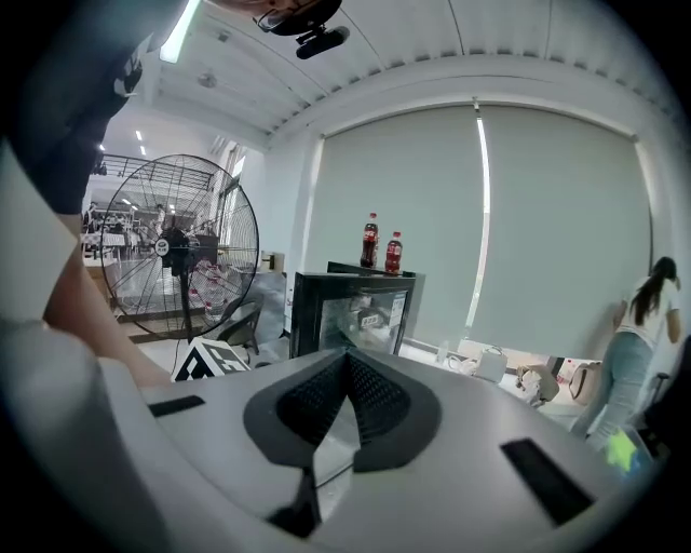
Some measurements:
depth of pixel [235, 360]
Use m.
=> approximately 0.16 m
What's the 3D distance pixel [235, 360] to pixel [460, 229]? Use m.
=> approximately 1.34 m
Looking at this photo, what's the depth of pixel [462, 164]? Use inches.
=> approximately 38 in
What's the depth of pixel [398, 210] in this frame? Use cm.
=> approximately 129 cm
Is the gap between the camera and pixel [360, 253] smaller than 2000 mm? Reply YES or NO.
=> YES
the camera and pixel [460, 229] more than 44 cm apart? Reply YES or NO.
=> YES
